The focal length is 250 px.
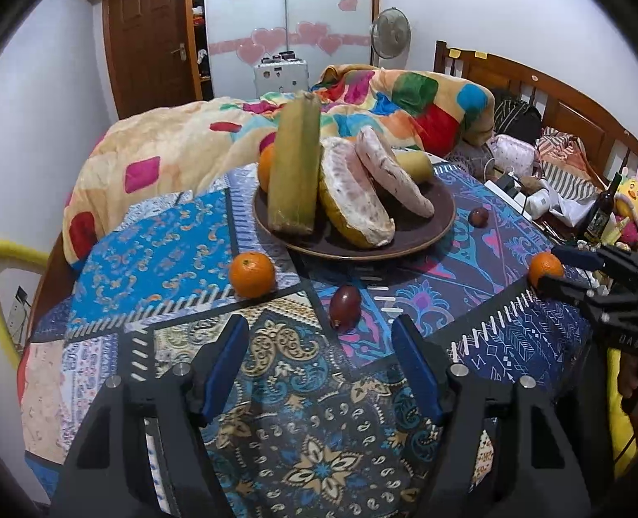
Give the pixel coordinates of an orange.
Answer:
[266,166]

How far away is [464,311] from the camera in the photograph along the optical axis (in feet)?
0.512

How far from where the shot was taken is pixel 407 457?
0.311ft

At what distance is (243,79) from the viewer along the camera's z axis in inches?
60.58

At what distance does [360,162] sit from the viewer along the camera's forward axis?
0.688 ft

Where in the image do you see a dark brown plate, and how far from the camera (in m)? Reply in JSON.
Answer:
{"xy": [439, 222], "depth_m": 0.201}

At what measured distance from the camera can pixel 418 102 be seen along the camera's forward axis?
1.962ft

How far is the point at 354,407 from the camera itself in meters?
0.119

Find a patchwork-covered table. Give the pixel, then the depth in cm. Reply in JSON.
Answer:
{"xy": [162, 267], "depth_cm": 20.3}

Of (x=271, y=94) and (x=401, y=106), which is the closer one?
(x=401, y=106)

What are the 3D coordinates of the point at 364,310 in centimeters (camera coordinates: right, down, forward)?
(3.1, 3.4, 16.5)

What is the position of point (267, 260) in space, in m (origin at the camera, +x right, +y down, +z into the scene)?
(-0.036, 0.001, 0.175)

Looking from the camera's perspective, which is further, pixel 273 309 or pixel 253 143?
pixel 253 143

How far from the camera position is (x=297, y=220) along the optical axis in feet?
0.574

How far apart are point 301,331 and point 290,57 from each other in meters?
1.894

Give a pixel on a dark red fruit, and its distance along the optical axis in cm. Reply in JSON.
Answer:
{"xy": [345, 308], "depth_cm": 15.3}

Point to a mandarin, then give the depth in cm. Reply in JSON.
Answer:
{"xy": [252, 274], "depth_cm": 16.5}

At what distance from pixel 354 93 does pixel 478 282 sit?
2.894ft

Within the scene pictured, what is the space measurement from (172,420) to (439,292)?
0.177 meters

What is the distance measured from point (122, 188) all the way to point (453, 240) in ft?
1.956

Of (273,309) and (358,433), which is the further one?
(273,309)

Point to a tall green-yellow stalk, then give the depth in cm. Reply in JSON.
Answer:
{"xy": [295, 160], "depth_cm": 17.1}

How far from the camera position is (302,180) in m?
0.174
